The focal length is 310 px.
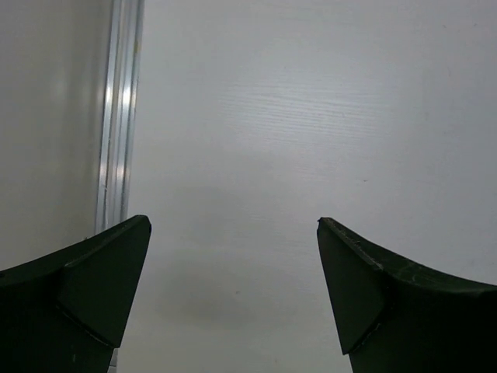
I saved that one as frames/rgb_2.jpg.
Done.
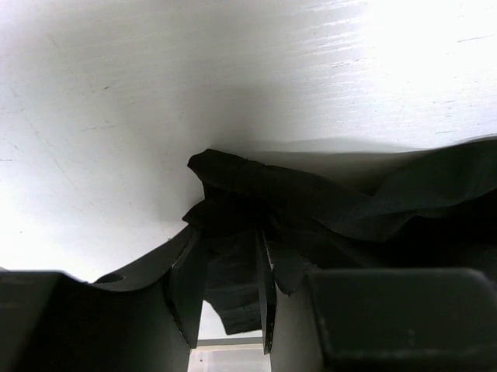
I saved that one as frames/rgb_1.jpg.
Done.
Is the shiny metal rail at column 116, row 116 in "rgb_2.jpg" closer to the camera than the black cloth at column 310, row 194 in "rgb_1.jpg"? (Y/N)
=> N
